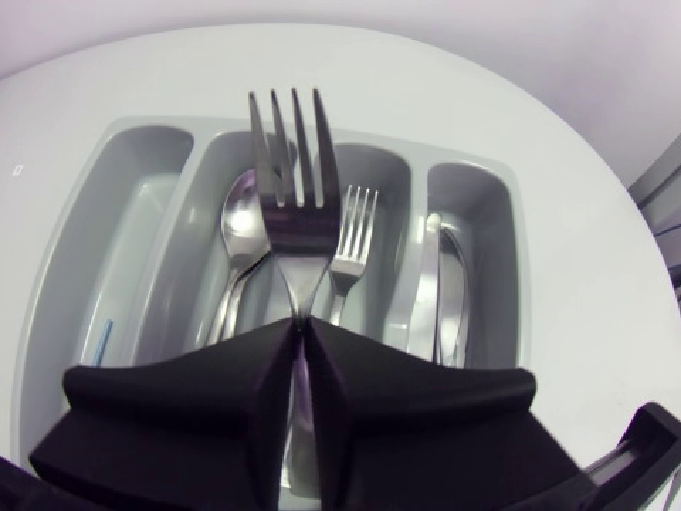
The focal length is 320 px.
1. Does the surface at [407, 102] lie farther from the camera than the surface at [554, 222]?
yes
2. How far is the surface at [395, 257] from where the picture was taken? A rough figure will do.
roughly 18 cm
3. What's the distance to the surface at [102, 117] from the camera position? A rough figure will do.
roughly 26 cm
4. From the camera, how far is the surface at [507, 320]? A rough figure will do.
roughly 16 cm
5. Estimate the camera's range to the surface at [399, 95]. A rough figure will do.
roughly 28 cm
